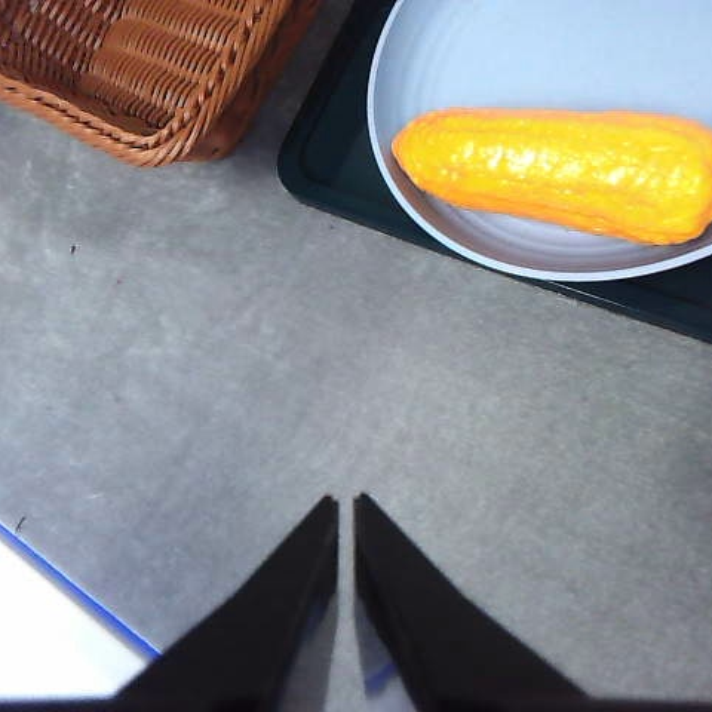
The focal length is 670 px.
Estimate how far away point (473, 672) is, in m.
0.07
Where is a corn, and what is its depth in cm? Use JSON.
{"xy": [619, 174], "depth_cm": 24.2}
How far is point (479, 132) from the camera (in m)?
0.27
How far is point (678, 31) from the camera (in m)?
0.29
